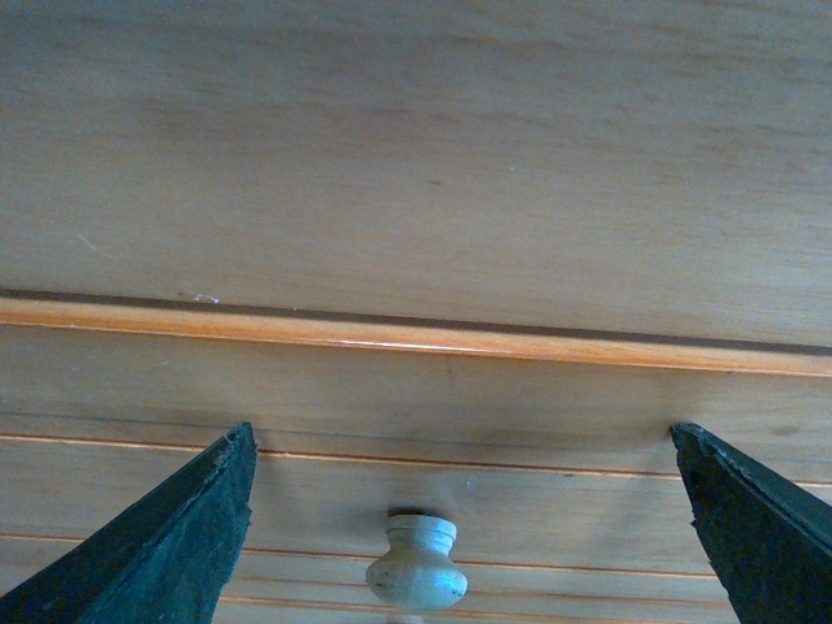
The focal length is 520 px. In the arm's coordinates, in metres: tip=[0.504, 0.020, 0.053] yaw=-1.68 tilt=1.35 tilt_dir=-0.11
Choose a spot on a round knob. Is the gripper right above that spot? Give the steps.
Round knob: at (414, 577)
Spot straight below the gripper: (457, 434)
Error right in the picture ≈ -0.007 m
Error up in the picture ≈ -0.010 m
Picture right, in the arm's axes = (cos(yaw), sin(yaw)) = (cos(-1.68), sin(-1.68)) = (-0.109, -0.994)
Picture up, in the arm's axes = (-sin(yaw), cos(yaw)) = (0.994, -0.109)
Move = error right × picture right + error up × picture up = -0.007 × (-0.109, -0.994) + (-0.010) × (0.994, -0.109) = (-0.009, 0.008) m
New position = tip + move = (0.504, 0.020) + (-0.009, 0.008) = (0.495, 0.028) m
Distance to move = √((-0.009)² + 0.008²) = 0.012 m
Lined up (within 0.02 m)? 0.012 < 0.02, so yes
